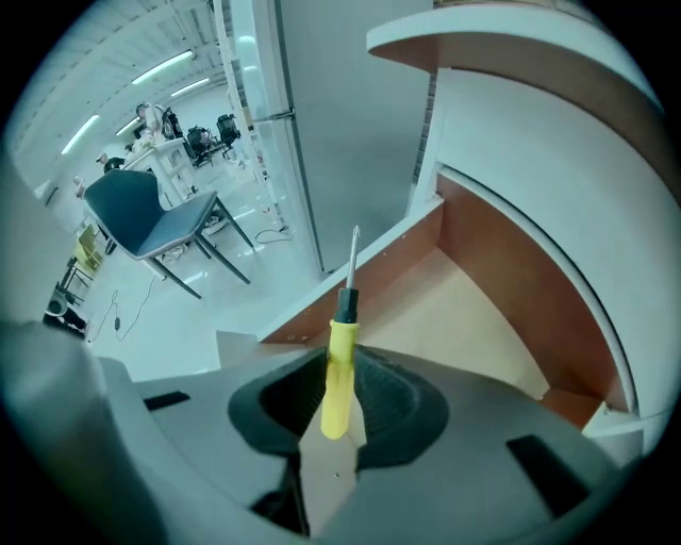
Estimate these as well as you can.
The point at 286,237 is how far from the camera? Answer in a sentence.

Seen from the camera, the point at 286,237 lies at a depth of 102 cm.

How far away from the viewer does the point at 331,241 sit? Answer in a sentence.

Relative to the camera, the point at 331,241 sits at a depth of 65 cm.

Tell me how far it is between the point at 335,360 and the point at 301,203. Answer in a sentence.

Taking depth into account, the point at 335,360 and the point at 301,203 are 47 cm apart.

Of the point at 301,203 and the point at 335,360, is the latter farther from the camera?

no

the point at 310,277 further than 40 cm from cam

yes

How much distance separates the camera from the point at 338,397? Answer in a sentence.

The point at 338,397 has a depth from the camera of 10 cm.

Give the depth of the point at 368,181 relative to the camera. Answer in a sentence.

From where the picture was taken, the point at 368,181 is about 53 cm away.

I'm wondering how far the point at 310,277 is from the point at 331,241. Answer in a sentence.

The vector from the point at 331,241 to the point at 310,277 has a length of 28 cm.

